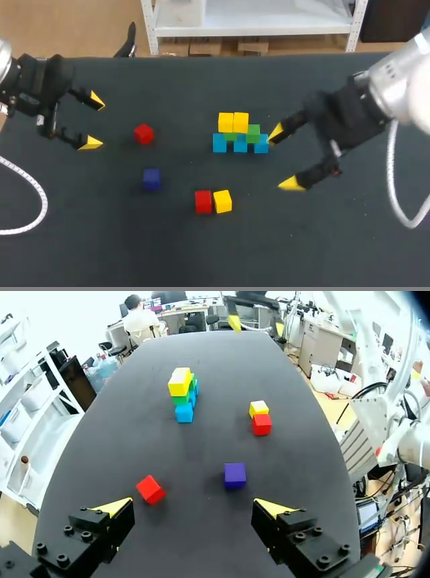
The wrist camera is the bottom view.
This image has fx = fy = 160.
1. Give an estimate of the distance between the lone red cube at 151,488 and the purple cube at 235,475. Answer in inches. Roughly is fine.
5 in or so.
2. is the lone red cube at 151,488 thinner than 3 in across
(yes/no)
yes
